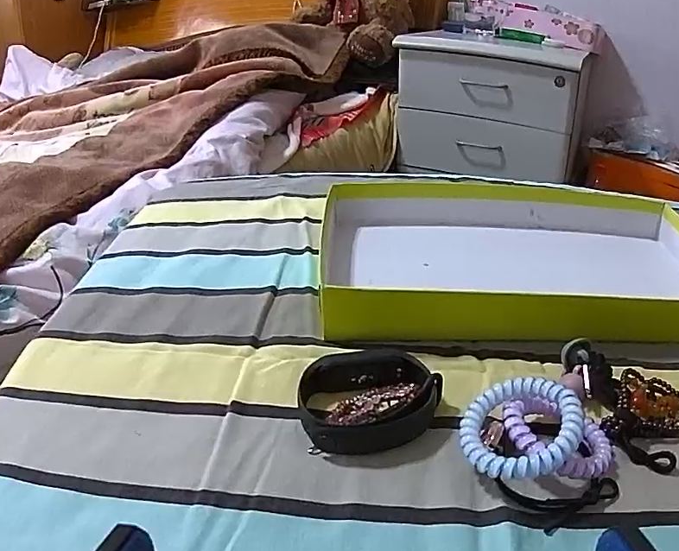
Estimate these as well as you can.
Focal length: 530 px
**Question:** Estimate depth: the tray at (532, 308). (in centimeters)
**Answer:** 26.6

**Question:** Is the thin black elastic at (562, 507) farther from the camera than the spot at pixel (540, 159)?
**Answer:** nope

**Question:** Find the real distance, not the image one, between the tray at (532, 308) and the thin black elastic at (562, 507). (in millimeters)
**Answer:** 112

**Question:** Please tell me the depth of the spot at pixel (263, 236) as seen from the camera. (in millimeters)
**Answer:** 399

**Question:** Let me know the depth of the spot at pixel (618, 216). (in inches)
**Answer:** 15.5

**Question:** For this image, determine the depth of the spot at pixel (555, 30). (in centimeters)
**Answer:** 117.0

